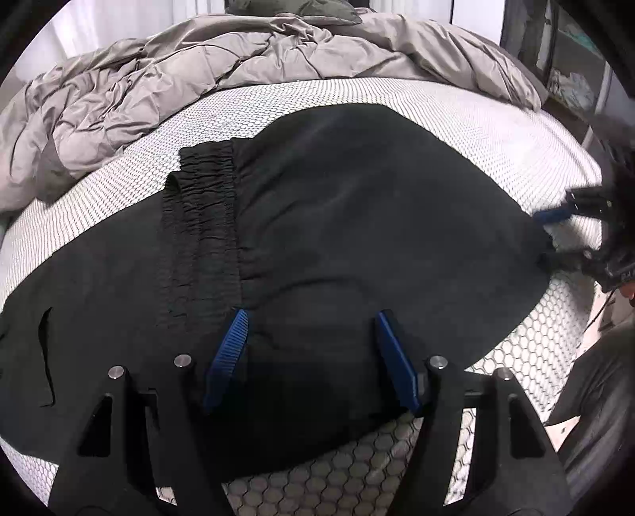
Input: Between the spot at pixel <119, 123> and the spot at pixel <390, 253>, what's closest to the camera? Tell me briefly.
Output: The spot at pixel <390, 253> is in front.
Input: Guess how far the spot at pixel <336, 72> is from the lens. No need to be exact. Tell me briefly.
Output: About 45 cm from the camera.
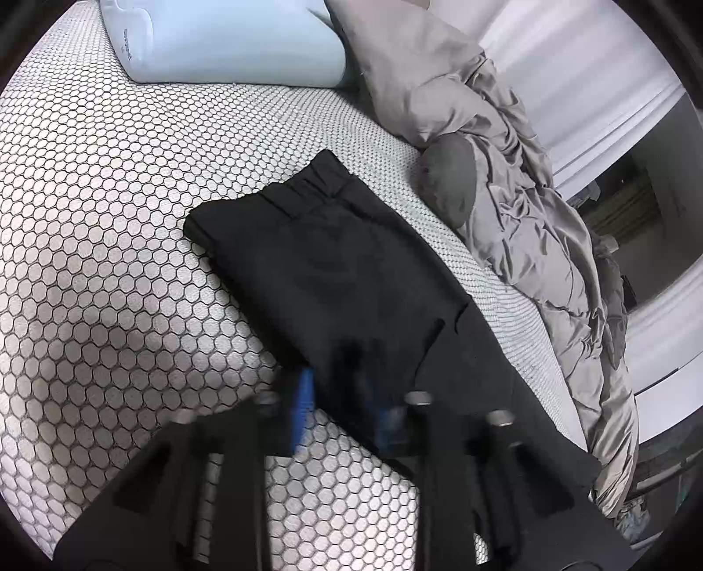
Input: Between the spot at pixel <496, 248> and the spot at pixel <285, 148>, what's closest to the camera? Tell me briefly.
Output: The spot at pixel <285, 148> is in front.
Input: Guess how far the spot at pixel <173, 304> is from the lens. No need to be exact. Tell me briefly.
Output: About 13 cm from the camera.
